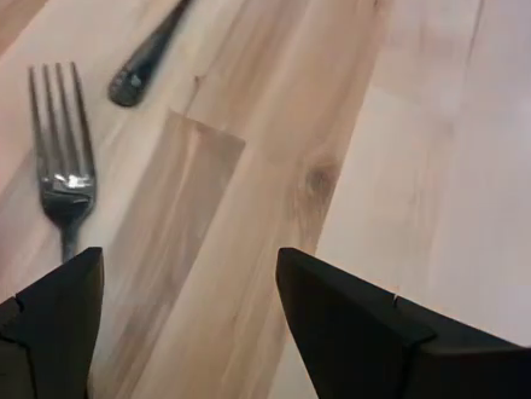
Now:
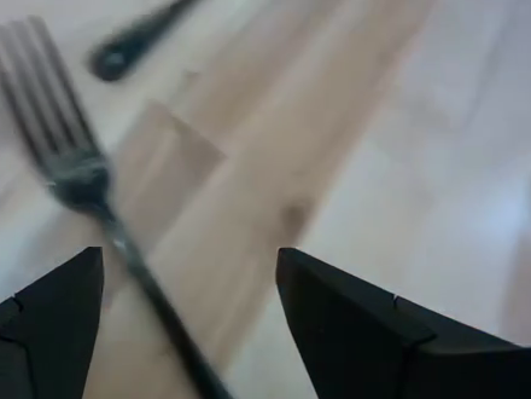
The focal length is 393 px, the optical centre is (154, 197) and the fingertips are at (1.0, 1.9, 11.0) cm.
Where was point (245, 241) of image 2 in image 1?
[281, 211]
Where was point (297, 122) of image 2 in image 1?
[304, 92]
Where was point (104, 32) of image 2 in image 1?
[117, 62]
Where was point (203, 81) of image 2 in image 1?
[210, 81]
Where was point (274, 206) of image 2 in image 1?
[300, 173]
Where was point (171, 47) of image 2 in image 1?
[176, 58]
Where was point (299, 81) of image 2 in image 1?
[298, 54]
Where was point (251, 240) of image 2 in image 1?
[286, 208]
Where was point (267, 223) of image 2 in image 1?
[297, 189]
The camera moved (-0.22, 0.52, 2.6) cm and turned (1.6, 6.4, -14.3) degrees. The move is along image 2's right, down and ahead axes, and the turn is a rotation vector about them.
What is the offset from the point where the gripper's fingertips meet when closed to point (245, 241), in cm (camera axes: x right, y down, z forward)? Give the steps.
Same point in image 1: (281, 211)
Lens distortion: small
Corrected for the turn = (281, 211) rotated by (-1.6, -6.4, 14.3) degrees = (226, 246)
Shift in x = 226 - 245 = -19 px
Pixels from centre = 226 - 154 = 72 px
Depth = (focal length * move right - pixels from centre * move ahead) / shift = (393 * (-0.22) - 72 * 2.6) / (-19) = (-86.46 - 187.2) / (-19) = -273.66 / (-19) = 14.4 cm
Right of the camera = (x - centre x) * depth / focal length = (245 - 154) * 14.4 / 393 = 3.3 cm
Down from the camera = (y - centre y) * depth / focal length = (241 - 197) * 14.4 / 393 = 1.6 cm
Offset = (right, down, depth) - fingertips = (3.3, 1.6, 14.4) - (1.0, 1.9, 11.0) = (2.3, -0.3, 3.4) cm
Is that point where the fingertips would close? no
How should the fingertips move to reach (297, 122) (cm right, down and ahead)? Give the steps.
Same point in image 1: (304, 92)
Lens distortion: small
Corrected for the turn = (304, 92) rotated by (-1.6, -6.4, 14.3) degrees = (274, 140)
Shift in x = 274 - 297 = -23 px
Pixels from centre = 274 - 154 = 120 px
Depth = (focal length * move right - pixels from centre * move ahead) / shift = (393 * (-0.22) - 120 * 2.6) / (-23) = (-86.46 - 312) / (-23) = -398.46 / (-23) = 17.3 cm
Right of the camera = (x - centre x) * depth / focal length = (297 - 154) * 17.3 / 393 = 6.3 cm
Down from the camera = (y - centre y) * depth / focal length = (122 - 197) * 17.3 / 393 = -3.3 cm
Offset = (right, down, depth) - fingertips = (6.3, -3.3, 17.3) - (1.0, 1.9, 11.0) = (5.3, -5.2, 6.3) cm
Is that point where the fingertips would close? no
